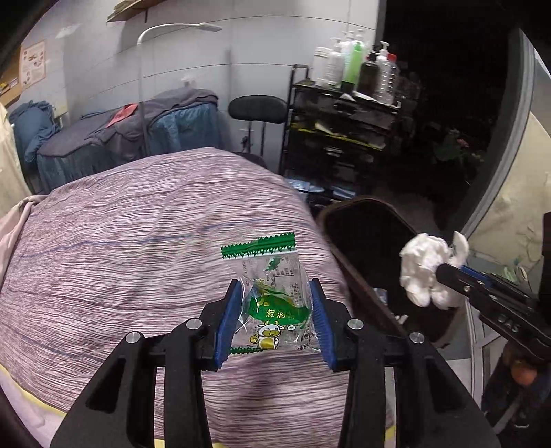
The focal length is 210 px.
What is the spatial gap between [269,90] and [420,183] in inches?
79.95

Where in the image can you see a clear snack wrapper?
(272,293)

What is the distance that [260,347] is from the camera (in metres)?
0.103

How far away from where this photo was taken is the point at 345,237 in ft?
1.470

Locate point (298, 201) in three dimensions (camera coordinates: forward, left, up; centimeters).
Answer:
(29.5, -3.1, 4.2)

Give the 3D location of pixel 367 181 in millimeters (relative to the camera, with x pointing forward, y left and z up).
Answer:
(691, -324, 177)

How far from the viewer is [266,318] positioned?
109 mm

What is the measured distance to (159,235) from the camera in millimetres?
231

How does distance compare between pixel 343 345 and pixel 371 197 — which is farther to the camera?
pixel 371 197

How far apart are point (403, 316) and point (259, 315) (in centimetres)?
45.1

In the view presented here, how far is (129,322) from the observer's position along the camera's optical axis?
17.9 centimetres

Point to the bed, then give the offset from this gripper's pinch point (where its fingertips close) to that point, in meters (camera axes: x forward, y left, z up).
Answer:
(121, 258), offset (0.078, 0.191, 0.001)

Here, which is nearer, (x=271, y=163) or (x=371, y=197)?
(x=371, y=197)

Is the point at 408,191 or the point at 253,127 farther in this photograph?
the point at 408,191

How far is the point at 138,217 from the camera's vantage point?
241mm

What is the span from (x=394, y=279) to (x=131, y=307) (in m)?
0.495

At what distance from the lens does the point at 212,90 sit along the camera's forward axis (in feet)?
3.280

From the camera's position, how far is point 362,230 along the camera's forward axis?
44.9 cm

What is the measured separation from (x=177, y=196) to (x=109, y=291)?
0.502 feet
